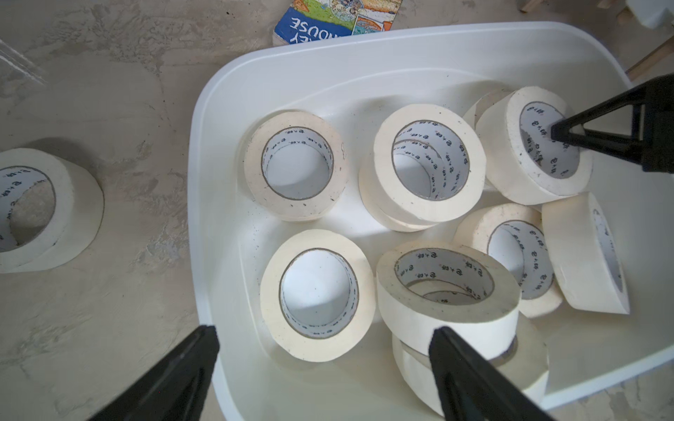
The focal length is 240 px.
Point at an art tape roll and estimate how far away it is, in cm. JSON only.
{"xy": [66, 228], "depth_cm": 22.9}
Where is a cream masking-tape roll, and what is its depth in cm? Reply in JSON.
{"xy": [586, 264], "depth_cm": 21.8}
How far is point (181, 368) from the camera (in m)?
0.07
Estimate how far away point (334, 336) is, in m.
0.22
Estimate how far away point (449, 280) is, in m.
0.25
